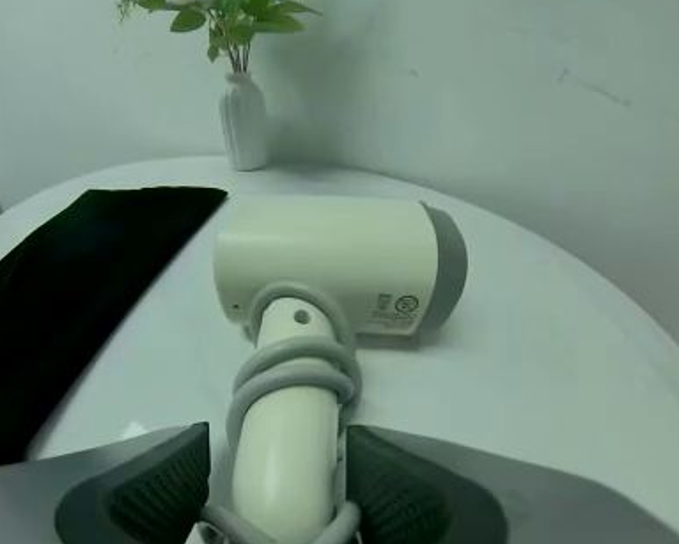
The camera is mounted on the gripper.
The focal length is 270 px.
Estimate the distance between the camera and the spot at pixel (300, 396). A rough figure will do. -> 3 inches
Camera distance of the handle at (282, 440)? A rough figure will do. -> 3 inches
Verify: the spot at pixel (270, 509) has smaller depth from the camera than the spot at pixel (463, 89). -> yes
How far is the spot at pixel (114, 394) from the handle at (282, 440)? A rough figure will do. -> 5 inches
